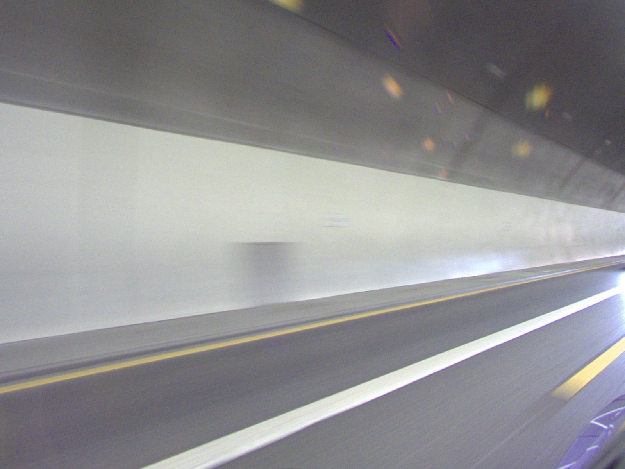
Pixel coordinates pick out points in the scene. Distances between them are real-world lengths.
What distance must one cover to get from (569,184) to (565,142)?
168 inches

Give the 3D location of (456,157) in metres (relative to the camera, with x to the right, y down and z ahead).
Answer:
(4.35, -2.24, 12.00)

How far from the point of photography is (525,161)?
15004 mm

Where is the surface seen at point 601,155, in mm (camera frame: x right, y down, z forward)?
(13811, -3655, 19341)

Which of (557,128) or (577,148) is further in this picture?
(577,148)

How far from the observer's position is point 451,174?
12.2 m

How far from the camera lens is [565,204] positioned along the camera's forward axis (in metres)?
20.2

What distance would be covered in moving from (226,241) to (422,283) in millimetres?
6170

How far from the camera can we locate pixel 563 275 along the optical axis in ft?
46.4

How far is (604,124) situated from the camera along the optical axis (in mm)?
16497

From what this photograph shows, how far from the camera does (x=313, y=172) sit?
28.0ft

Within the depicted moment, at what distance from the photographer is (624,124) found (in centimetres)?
1769

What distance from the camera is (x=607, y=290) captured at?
34.6 feet

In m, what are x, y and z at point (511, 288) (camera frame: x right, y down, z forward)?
(5.33, 1.39, 10.74)

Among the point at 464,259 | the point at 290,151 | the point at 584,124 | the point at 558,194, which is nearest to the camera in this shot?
the point at 290,151

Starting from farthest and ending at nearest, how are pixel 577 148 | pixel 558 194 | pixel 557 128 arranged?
pixel 558 194, pixel 577 148, pixel 557 128

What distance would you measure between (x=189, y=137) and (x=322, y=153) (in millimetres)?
3072

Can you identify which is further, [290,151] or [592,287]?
[592,287]

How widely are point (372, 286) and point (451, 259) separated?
165 inches

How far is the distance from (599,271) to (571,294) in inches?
294

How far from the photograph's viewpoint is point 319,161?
855 centimetres

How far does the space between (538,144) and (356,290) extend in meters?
9.91

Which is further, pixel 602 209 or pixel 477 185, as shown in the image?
pixel 602 209
